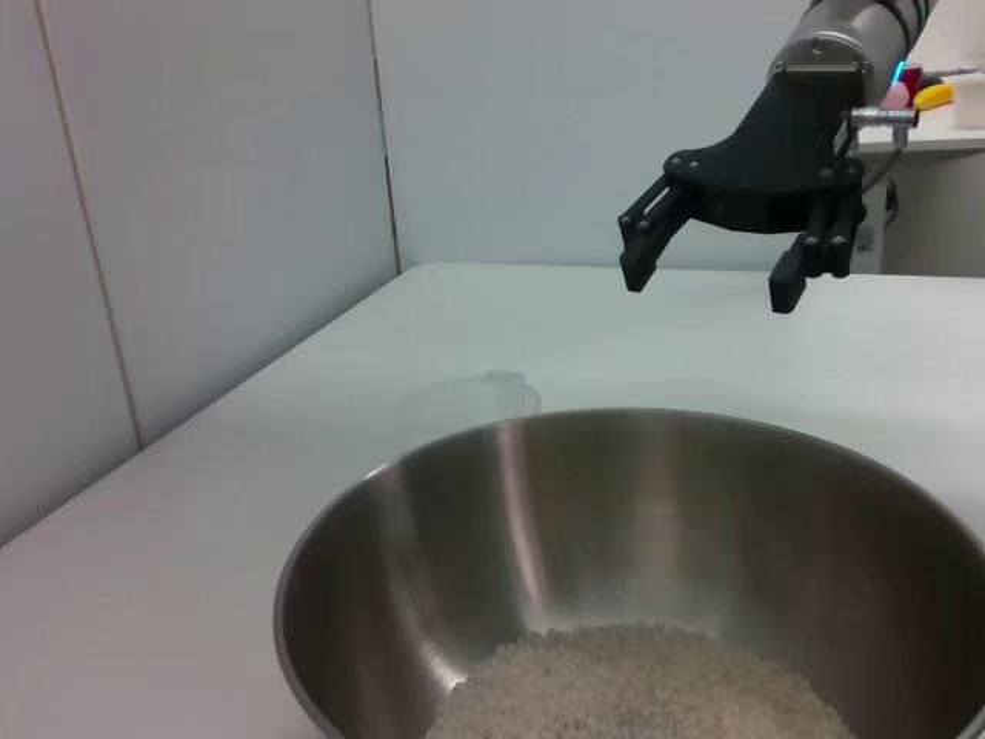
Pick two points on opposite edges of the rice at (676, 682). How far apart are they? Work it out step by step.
Real size ≈ 12.8 cm
Opposite edges: (465, 682), (805, 682)
Size in pixels = 805 − 465 = 340 px
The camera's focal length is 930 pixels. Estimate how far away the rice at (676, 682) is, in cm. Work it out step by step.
Depth = focal length × real size ÷ size in pixels = 930 × 12.8 ÷ 340 = 35.0 cm
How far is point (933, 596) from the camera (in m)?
0.305
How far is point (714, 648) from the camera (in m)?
0.376
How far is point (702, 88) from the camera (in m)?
0.800
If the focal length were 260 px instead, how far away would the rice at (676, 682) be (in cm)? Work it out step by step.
Depth = focal length × real size ÷ size in pixels = 260 × 12.8 ÷ 340 = 9.8 cm
